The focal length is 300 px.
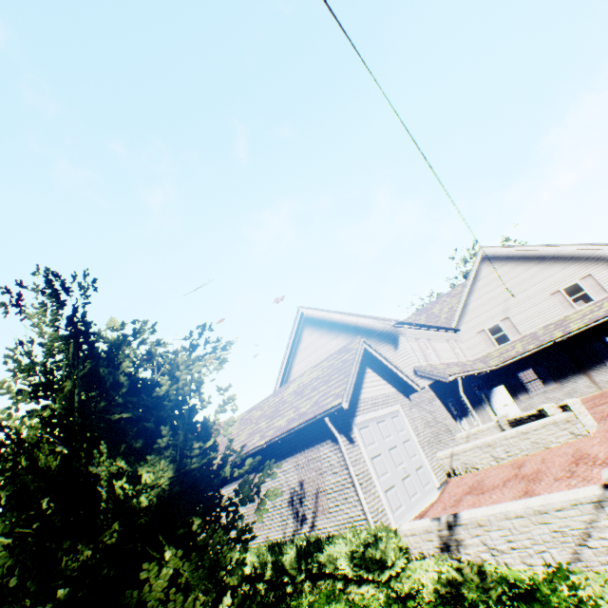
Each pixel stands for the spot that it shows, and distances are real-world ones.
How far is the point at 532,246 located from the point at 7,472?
25815 mm

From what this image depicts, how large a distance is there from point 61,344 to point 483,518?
8.30 m

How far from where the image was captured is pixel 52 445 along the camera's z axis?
11.3ft

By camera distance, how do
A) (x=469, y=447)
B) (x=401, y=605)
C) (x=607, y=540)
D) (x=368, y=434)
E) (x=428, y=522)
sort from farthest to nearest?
(x=469, y=447) > (x=368, y=434) > (x=428, y=522) > (x=607, y=540) > (x=401, y=605)

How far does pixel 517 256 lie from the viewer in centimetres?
2130

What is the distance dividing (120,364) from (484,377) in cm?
2423

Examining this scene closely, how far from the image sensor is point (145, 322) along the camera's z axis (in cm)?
406

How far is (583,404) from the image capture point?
15211 millimetres

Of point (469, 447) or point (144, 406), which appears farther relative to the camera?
point (469, 447)

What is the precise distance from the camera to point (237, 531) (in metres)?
2.81

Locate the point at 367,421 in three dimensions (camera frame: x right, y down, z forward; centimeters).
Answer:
(215, 399, 1034)

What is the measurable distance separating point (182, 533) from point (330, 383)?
821 centimetres

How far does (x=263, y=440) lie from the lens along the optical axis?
11.2 meters

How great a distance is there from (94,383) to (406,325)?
15212 mm

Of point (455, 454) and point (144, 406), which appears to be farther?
point (455, 454)

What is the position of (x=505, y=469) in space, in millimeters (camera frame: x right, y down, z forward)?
(6599, 5419, 9938)

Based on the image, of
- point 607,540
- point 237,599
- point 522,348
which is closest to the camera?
point 237,599

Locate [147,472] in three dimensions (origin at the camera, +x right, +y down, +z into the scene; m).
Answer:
(-1.61, 1.73, 3.13)

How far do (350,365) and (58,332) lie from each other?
8.52m

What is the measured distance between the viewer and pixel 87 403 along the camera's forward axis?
11.3 ft

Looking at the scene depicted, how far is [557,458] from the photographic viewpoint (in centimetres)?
882

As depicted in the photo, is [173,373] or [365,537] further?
[365,537]

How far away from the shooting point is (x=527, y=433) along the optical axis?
10.0 m
